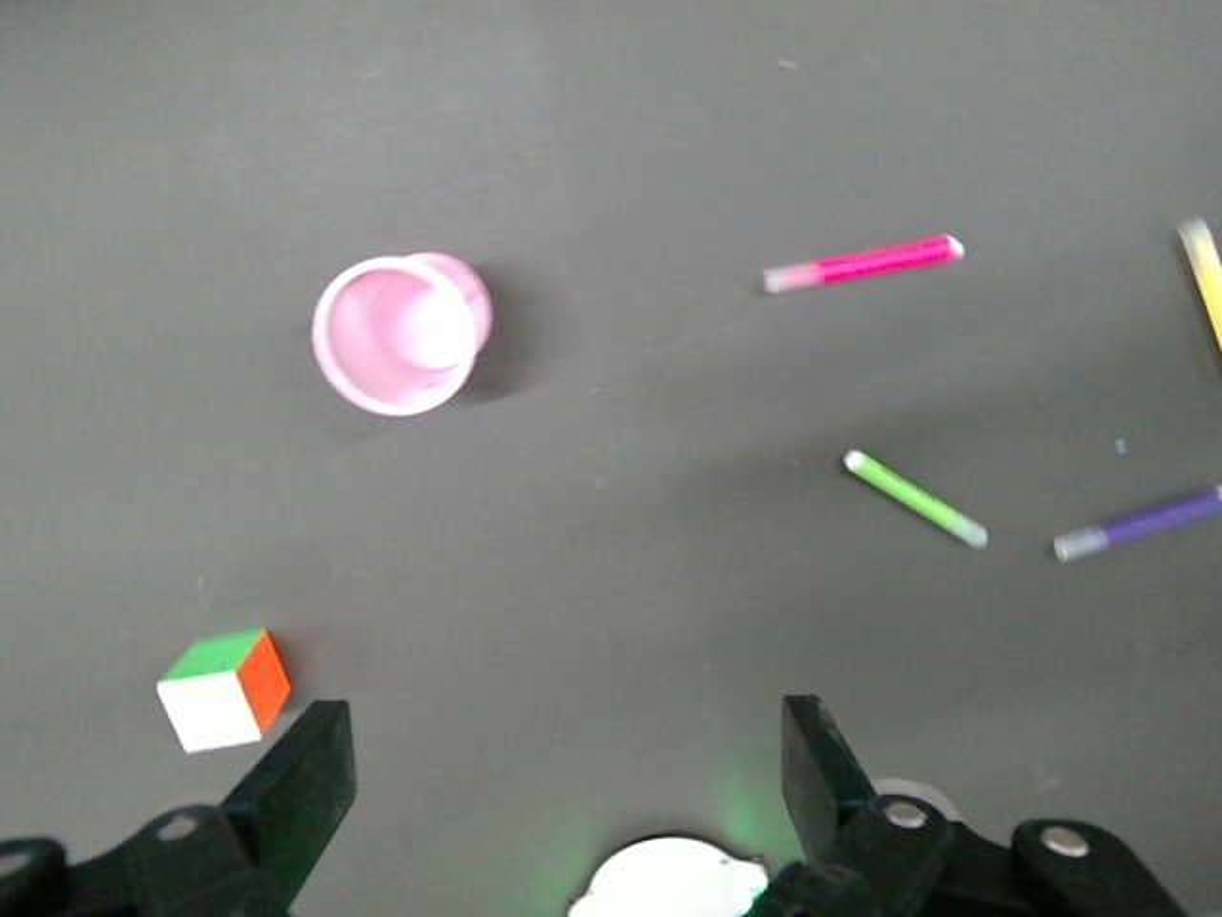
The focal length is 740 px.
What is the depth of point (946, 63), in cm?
47.3
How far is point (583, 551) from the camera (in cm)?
57.9
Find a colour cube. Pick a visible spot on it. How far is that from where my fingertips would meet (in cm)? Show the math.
Where the fingertips would meet: pixel (570, 746), depth: about 16.4 cm
Colour cube: pixel (224, 688), depth: about 54.2 cm
Ahead = object depth - fingertip depth = 54.2 - 16.4 = 37.8 cm
Right of the fingertips: about -28.0 cm
Down from the fingertips: about 10.2 cm
Total distance = sqrt(ahead^2 + right^2 + down^2) = sqrt(37.8^2 + (-28.0)^2 + 10.2^2) = 48.1 cm
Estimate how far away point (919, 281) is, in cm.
51.9
